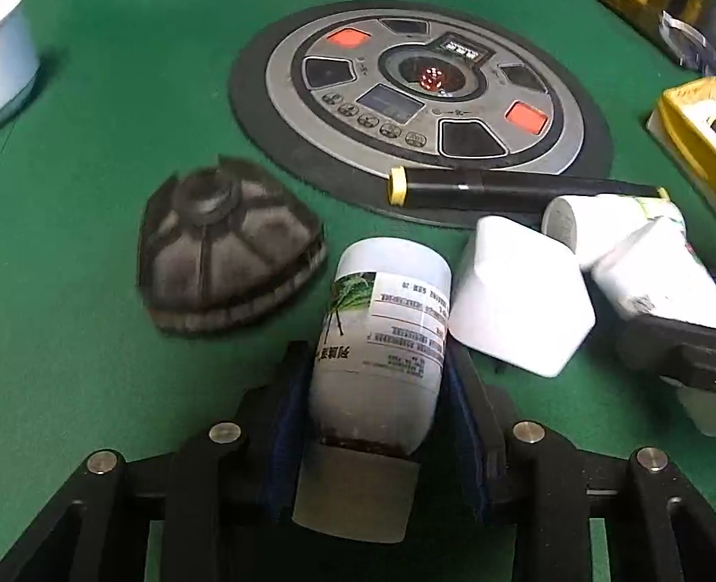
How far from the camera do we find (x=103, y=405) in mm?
119

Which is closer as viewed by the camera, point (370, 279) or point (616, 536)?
point (616, 536)

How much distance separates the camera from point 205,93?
7.91 inches

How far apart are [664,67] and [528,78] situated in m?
0.224

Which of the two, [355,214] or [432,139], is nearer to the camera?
[355,214]

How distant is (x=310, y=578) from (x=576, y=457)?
0.264ft

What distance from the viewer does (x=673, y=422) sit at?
0.422 feet

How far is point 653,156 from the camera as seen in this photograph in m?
0.213

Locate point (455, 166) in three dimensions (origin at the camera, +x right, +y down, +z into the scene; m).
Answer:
(0.044, -0.056, 0.183)

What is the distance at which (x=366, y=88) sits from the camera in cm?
20.8

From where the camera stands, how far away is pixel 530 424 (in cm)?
8.0

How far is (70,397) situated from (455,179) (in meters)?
0.165

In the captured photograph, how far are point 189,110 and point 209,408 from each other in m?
0.152

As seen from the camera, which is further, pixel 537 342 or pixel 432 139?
pixel 432 139

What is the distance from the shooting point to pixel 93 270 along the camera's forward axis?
0.468 feet

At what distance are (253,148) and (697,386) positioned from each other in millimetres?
195

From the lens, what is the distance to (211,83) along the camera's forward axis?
0.206 metres

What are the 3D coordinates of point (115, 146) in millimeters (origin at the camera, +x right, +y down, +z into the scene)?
(-122, -68, 177)

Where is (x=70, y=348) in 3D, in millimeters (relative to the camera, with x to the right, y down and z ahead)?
(-103, 23, 127)

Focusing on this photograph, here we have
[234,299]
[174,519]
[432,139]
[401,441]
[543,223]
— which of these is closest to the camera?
[174,519]

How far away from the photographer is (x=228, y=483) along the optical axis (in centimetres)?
7.1

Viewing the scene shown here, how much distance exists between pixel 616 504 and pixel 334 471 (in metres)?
0.062

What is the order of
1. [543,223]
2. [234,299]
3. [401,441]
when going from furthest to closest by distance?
[543,223]
[234,299]
[401,441]
